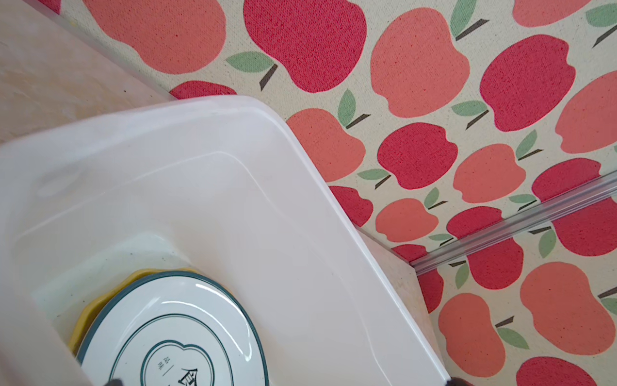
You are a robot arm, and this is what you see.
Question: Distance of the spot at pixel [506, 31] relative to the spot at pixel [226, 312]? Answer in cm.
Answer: 53.7 cm

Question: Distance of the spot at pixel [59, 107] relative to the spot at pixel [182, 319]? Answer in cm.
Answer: 23.6 cm

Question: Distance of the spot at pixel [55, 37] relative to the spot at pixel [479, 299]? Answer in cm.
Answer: 95.9 cm

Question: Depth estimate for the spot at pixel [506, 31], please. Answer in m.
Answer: 0.513 m from the camera.

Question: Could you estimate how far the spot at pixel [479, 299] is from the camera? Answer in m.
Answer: It's about 0.844 m away.

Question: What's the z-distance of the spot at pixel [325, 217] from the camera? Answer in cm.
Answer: Somewhere near 27.6 cm.

